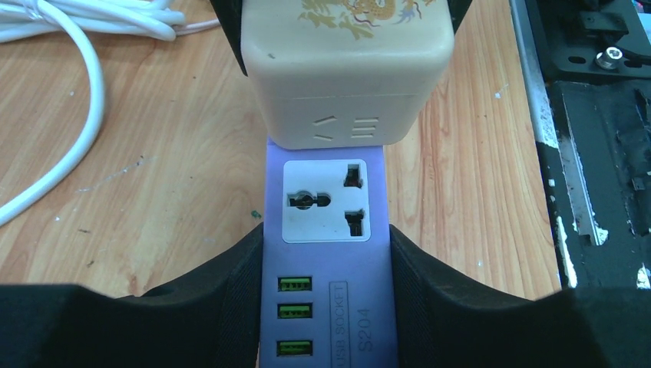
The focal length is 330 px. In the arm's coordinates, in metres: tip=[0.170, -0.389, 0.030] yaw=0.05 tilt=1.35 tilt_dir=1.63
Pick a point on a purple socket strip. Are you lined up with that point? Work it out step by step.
Purple socket strip: pixel (342, 337)
Spot straight below the gripper: (329, 228)
Gap right in the picture ≈ 0.006 m
Gap up in the picture ≈ -0.045 m
Picture right, in the arm's axes = (cos(yaw), sin(yaw)) = (cos(0.05), sin(0.05)) = (0.999, 0.050)
Picture up, in the arm's axes = (-sin(yaw), cos(yaw)) = (-0.050, 0.999)
Move = gap right × picture right + gap up × picture up = 0.006 × (0.999, 0.050) + (-0.045) × (-0.050, 0.999) = (0.008, -0.045) m
Goal = tip + move = (0.170, -0.389) + (0.008, -0.045) = (0.178, -0.434) m
Distance to move = √(0.008² + (-0.045)²) = 0.046 m
Lined up (within 0.02 m)? 0.046 ≥ 0.02, so no
